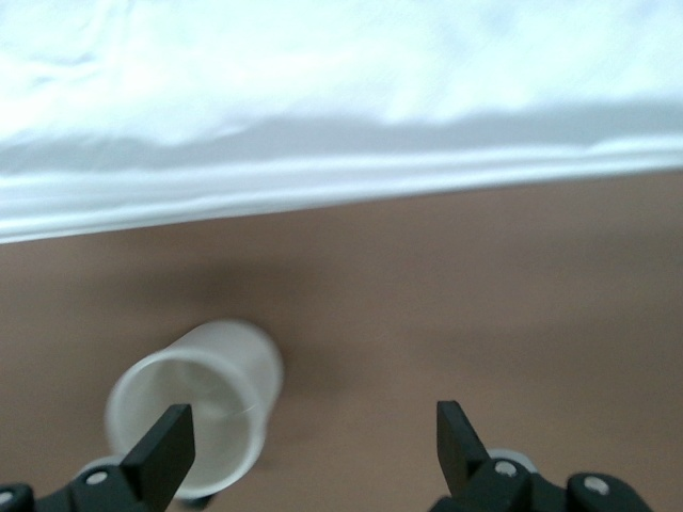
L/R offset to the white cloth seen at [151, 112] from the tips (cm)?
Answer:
13.1 cm left
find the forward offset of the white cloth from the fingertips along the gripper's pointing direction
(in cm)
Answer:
16.1 cm
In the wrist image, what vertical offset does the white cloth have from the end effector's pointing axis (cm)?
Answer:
15.0 cm up
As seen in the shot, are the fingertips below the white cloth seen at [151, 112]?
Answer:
yes
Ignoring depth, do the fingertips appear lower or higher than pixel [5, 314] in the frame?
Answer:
lower
